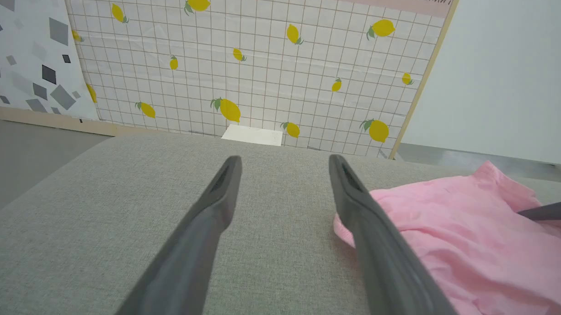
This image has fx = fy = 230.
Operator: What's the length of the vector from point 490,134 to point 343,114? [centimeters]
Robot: 76.7 cm
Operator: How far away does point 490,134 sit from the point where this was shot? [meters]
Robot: 1.034 m
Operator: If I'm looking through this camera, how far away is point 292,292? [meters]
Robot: 0.189 m
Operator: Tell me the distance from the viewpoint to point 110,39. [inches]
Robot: 29.2 in
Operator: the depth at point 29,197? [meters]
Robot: 0.249 m
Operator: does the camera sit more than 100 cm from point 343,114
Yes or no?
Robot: no
